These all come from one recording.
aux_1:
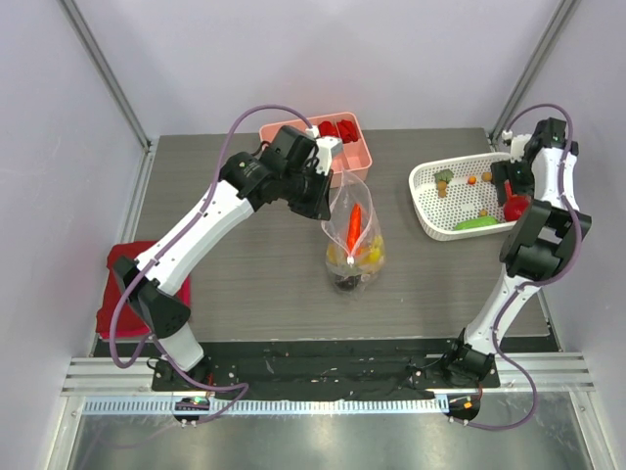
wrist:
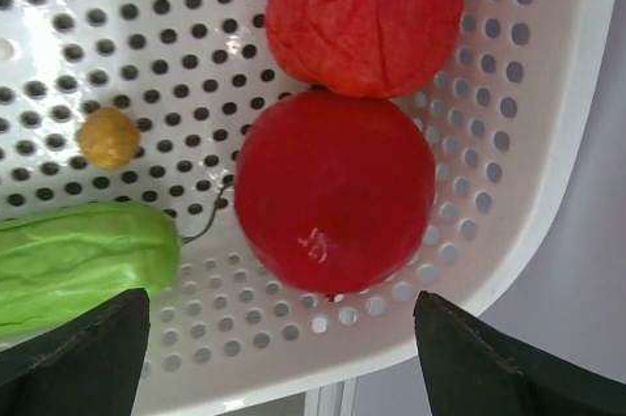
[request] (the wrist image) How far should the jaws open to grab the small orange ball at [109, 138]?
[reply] about 2.3 cm
